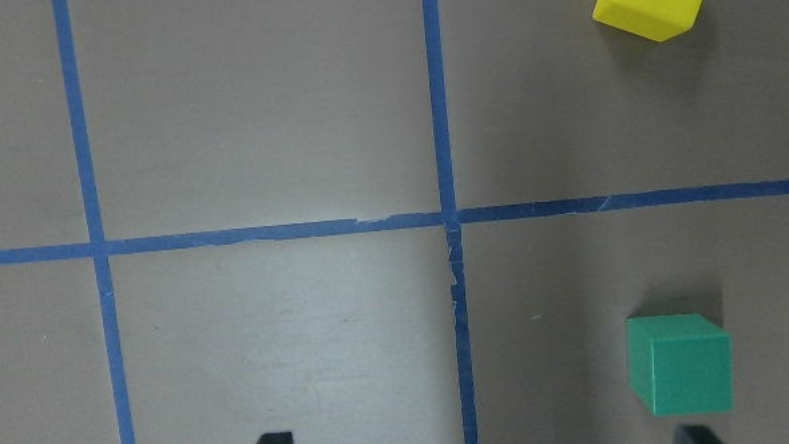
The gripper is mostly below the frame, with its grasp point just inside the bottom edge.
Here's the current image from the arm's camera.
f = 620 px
how far is the green block at 678,355 in front of gripper along the direction its pointing
Measure in meters.
=> Ignoring sideways offset, the green block at 678,355 is ahead of the fingertips along the tool axis by 0.209 m.
Find the left/right offset of the green block at 678,355 relative to the tips of the gripper. Measure in meters.
=> The sideways correction needed to align the end effector with the green block at 678,355 is 0.134 m right.
